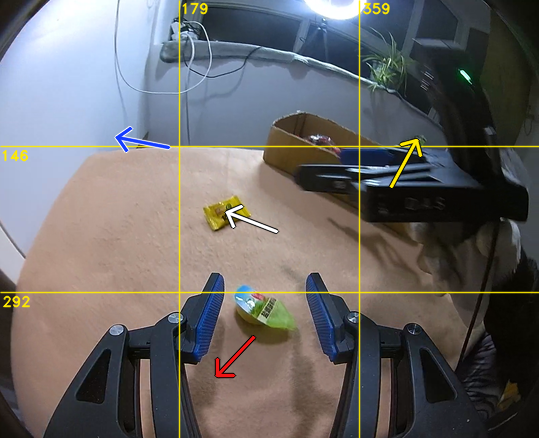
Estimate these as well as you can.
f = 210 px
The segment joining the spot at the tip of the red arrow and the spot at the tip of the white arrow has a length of 6.0 in.
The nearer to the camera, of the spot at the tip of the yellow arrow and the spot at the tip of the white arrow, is the spot at the tip of the white arrow.
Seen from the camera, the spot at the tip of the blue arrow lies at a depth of 14.6 in.
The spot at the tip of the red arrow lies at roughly 4.4 in from the camera.
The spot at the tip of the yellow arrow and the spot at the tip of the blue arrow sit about 46.1 in from each other.
